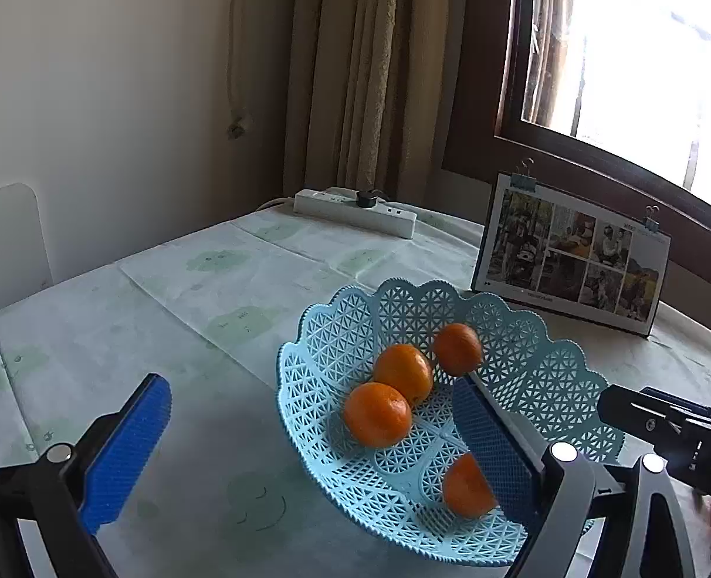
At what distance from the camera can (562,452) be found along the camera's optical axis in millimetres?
68

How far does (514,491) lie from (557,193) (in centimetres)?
40.1

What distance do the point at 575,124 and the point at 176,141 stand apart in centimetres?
103.5

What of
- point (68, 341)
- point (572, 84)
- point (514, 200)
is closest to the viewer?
point (68, 341)

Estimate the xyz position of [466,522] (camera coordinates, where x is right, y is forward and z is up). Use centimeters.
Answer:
(6.4, 15.8, -12.4)

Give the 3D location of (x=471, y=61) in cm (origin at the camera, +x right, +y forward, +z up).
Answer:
(29.9, 71.6, 54.1)

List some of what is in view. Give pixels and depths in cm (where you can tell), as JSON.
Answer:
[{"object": "light blue lattice basket", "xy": [535, 357], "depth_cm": 25.3}, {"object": "black bar", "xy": [623, 415]}]

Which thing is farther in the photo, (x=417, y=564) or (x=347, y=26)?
(x=347, y=26)

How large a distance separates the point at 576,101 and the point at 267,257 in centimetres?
97.6

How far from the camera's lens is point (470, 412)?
0.099 meters

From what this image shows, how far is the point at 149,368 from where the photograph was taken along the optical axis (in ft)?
0.727

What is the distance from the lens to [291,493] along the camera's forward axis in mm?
169

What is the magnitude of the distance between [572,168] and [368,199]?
0.547 meters

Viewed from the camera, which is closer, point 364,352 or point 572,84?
point 364,352

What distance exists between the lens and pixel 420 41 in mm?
648

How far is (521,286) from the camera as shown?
40.1cm

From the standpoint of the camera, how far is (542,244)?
0.388 metres

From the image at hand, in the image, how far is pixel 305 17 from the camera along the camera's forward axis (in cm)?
67.0
